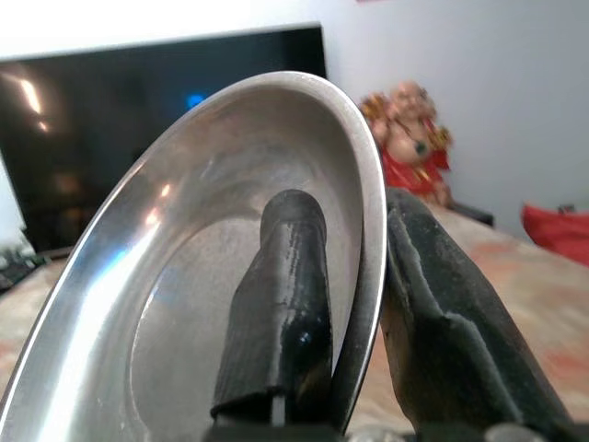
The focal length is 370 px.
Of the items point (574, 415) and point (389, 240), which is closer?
point (389, 240)

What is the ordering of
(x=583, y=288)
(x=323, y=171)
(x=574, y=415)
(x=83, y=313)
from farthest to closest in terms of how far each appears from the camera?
(x=583, y=288) → (x=574, y=415) → (x=83, y=313) → (x=323, y=171)

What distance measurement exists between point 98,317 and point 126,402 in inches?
2.08

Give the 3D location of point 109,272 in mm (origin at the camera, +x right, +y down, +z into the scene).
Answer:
(-100, 30, 200)

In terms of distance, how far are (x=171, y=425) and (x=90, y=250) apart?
0.360 feet

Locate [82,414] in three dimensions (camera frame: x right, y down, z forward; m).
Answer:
(-0.096, 0.089, 0.166)

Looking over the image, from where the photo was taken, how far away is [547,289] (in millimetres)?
443

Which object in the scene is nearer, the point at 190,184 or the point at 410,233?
the point at 410,233

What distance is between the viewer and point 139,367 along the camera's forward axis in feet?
0.543

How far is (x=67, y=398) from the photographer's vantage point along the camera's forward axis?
6.73 inches

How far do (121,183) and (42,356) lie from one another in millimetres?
93

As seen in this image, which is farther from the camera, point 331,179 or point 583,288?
point 583,288

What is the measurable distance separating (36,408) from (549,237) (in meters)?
0.971

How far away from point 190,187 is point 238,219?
4.1 centimetres

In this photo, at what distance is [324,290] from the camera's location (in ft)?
0.209

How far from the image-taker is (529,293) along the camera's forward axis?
0.442 m

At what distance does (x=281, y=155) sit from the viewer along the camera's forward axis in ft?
0.504

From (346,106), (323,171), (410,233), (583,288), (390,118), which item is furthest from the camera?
(390,118)

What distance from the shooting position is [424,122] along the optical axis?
1.267 m

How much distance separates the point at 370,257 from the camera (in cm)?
7.1

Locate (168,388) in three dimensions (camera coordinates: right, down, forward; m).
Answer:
(-0.050, 0.068, 0.147)

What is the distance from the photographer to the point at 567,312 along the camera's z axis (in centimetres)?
39.5

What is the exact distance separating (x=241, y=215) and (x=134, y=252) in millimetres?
74
